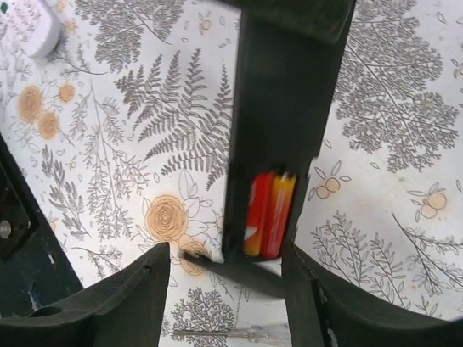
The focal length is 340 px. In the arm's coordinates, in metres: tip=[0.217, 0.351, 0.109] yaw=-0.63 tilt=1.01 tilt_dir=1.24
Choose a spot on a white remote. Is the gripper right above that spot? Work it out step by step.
White remote: at (35, 25)
Where the gripper would land: (229, 249)
Offset right in the picture ≈ -0.236 m
Offset up in the picture ≈ 0.207 m
Picture right, in the arm's axes = (cos(yaw), sin(yaw)) = (cos(-0.63), sin(-0.63)) = (0.808, -0.589)
Picture up, in the arm's axes = (-sin(yaw), cos(yaw)) = (0.589, 0.808)
Move = offset right × picture right + offset up × picture up = -0.236 × (0.808, -0.589) + 0.207 × (0.589, 0.808) = (-0.069, 0.306) m
New position = tip + move = (0.217, 0.351) + (-0.069, 0.306) = (0.148, 0.657) m
Length of the move = √((-0.069)² + 0.306²) = 0.314 m
Lined up (within 0.02 m)? 0.314 ≥ 0.02, so no
